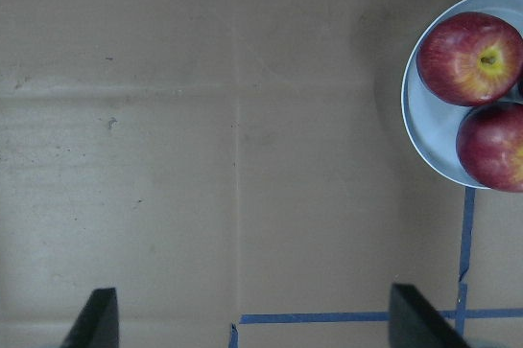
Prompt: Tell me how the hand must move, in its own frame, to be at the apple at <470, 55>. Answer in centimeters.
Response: Right by 18.7 cm, up by 10.3 cm, forward by 20.6 cm.

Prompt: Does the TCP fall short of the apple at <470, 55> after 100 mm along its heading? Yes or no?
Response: Yes.

